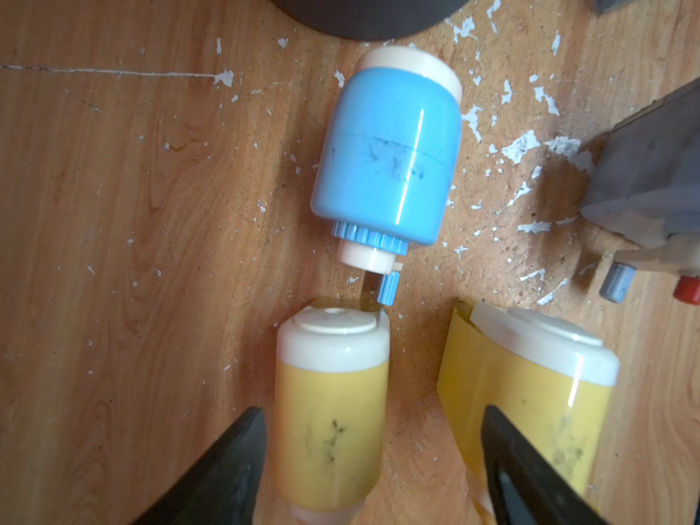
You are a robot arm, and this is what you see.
[request] How far back from the lens is the blue sharpener seen at 386,154?
[reply] Around 10.3 cm.
[request] depth of the yellow sharpener seen at 331,410
[reply] Approximately 12.0 cm.
[request] Between the point at 96,269 and the point at 583,122, which is further from where the shot was taken?
[reply] The point at 96,269 lies farther out.
